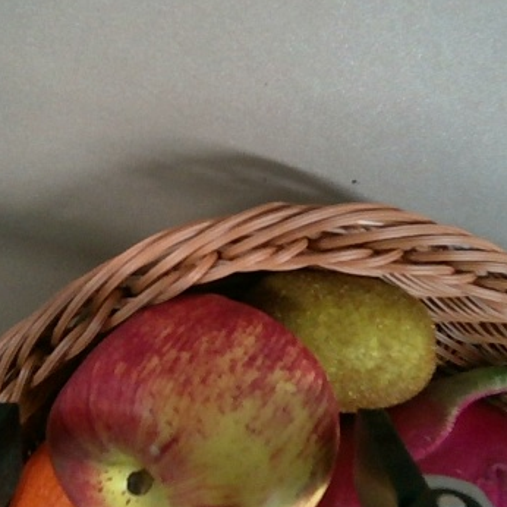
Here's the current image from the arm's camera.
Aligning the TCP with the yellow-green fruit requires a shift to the right.
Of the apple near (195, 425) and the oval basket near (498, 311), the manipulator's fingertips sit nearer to the apple.
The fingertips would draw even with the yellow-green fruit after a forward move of 1 centimetre.
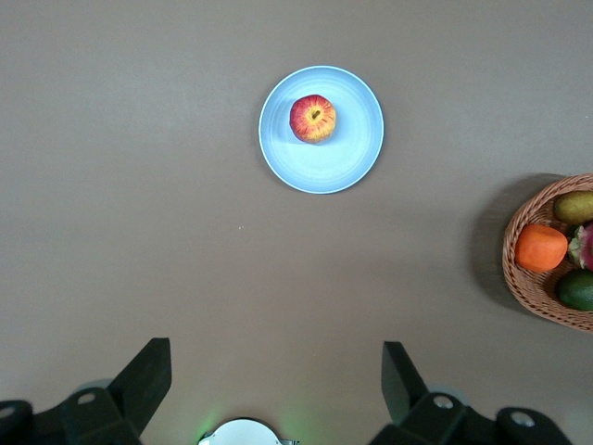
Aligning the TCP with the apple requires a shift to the right.
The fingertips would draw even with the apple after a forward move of 38 centimetres.
